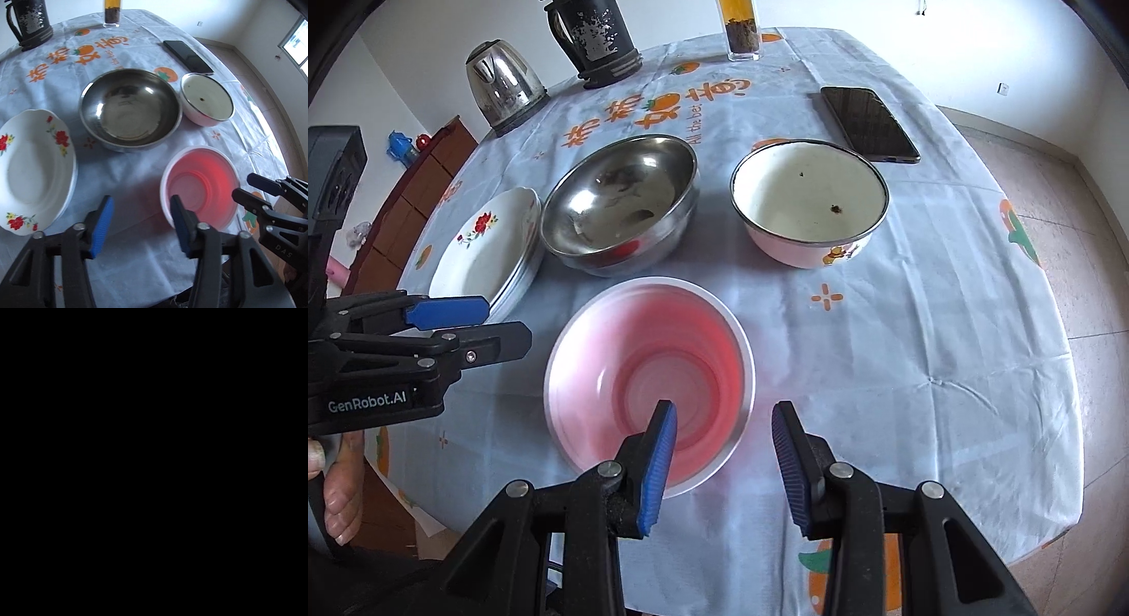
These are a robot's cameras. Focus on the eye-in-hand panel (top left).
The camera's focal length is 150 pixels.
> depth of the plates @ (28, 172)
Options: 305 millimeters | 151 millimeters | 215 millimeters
151 millimeters
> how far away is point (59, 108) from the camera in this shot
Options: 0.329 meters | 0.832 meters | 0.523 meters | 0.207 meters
0.207 meters
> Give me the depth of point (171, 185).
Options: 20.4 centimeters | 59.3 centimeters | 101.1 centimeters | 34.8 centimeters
20.4 centimeters
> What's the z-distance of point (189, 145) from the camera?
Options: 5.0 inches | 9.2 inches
9.2 inches
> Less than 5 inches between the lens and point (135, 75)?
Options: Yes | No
No
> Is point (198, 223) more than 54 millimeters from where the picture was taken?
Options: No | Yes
Yes
